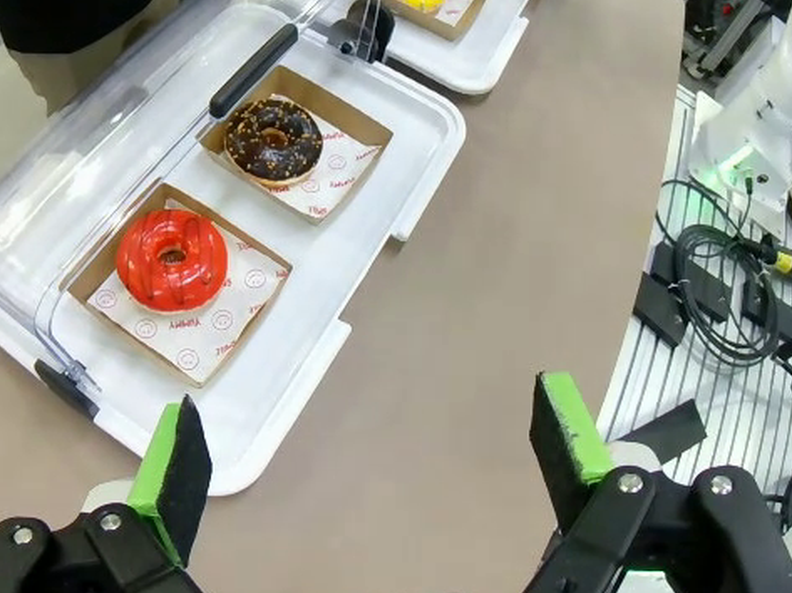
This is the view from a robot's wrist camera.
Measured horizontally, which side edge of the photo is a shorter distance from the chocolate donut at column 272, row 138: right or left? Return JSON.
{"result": "left"}
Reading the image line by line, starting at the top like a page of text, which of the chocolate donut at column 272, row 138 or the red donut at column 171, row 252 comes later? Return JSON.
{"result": "the red donut"}
